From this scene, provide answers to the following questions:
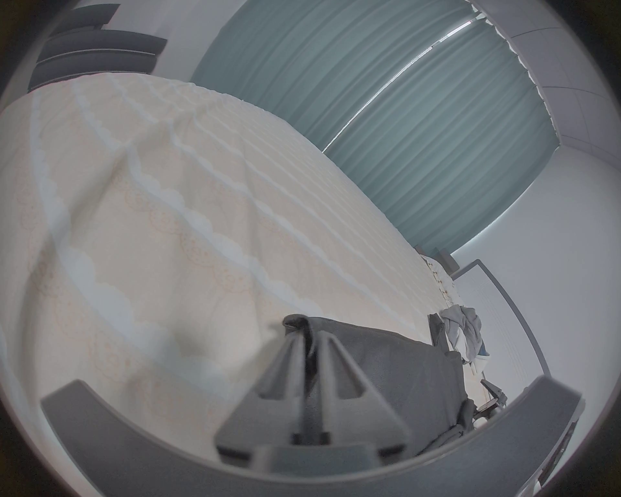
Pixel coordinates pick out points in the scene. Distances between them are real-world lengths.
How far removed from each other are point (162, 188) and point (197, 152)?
0.276 feet

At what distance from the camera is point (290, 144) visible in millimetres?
507

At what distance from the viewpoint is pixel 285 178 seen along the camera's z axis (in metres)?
0.27

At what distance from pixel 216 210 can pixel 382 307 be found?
239 mm

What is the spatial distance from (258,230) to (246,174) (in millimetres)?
96

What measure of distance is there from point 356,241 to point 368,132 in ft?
4.22

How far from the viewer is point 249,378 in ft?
0.24

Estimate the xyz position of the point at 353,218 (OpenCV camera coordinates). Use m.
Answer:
(0.108, -0.076, 0.411)

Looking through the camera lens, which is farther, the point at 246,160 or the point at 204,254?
the point at 246,160

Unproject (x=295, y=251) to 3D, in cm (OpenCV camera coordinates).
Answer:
(-1.5, 0.3, 17.0)

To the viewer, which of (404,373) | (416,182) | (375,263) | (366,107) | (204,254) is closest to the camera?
(204,254)

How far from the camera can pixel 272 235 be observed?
0.16 m

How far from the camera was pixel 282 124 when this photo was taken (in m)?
0.77

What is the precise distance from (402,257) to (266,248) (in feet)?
1.94

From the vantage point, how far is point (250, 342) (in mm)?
87

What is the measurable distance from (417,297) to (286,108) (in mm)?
1570

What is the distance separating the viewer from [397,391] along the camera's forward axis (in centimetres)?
13.2

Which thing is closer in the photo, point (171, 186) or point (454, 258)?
point (171, 186)

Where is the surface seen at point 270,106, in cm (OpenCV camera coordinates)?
(-33.5, -120.5, 114.8)

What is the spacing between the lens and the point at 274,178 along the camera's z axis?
0.802 feet

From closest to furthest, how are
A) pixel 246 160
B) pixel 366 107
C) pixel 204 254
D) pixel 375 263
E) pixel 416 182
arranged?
pixel 204 254 < pixel 246 160 < pixel 375 263 < pixel 366 107 < pixel 416 182

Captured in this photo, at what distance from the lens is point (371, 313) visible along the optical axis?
0.20m

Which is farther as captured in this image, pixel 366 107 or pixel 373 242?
pixel 366 107
